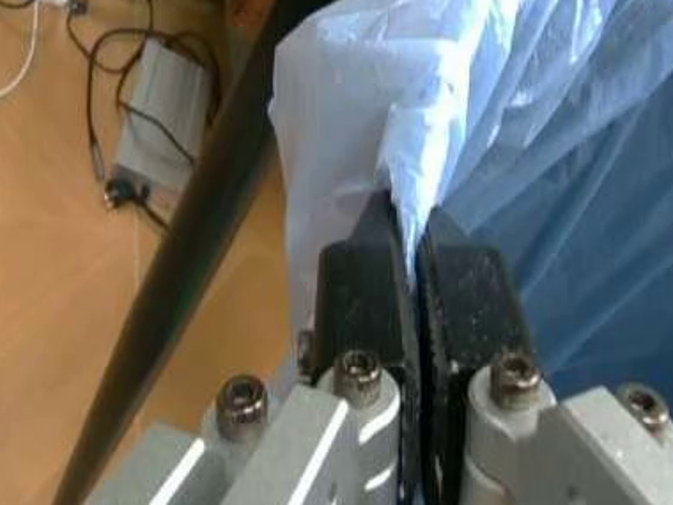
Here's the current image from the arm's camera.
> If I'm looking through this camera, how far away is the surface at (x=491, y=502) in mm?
around 91 millimetres
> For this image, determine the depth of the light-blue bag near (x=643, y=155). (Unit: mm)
around 204 millimetres
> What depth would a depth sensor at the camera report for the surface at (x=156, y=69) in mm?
around 1088 millimetres
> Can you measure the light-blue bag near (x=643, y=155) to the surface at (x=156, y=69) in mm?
around 1018 millimetres
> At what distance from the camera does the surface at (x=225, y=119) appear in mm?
around 383 millimetres
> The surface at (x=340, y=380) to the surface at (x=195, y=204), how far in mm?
around 342 millimetres
